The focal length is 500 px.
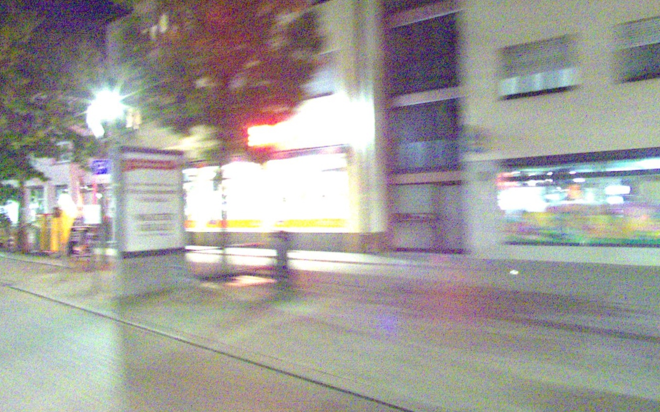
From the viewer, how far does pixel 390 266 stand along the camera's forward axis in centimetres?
1278

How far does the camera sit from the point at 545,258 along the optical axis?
12.3 m

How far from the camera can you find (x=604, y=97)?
1139 cm

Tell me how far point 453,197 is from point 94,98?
1540cm

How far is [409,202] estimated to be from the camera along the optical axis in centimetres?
1557

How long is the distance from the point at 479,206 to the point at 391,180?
10.9 feet

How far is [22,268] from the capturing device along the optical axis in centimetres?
1518

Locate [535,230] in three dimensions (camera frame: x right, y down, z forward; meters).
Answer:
(5.22, 0.60, 12.45)

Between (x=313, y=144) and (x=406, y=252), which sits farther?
(x=313, y=144)

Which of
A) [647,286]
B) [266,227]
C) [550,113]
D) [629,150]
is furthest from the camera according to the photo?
[266,227]

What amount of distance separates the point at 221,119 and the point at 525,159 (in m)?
7.76

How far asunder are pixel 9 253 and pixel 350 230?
46.3ft

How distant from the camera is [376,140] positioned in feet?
51.5

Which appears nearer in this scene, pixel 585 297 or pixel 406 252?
pixel 585 297

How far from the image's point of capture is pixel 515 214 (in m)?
12.8

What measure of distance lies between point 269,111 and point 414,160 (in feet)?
23.3

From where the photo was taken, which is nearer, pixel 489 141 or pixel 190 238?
pixel 190 238

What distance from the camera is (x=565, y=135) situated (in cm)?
1193

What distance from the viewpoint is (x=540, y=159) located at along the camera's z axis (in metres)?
12.3

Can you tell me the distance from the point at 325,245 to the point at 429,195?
382cm

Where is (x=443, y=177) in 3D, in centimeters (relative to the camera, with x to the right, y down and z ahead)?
(339, -80, 1472)

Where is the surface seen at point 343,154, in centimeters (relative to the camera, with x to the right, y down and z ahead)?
(44, -157, 1574)

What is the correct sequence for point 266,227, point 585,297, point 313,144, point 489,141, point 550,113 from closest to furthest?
point 585,297
point 550,113
point 489,141
point 313,144
point 266,227
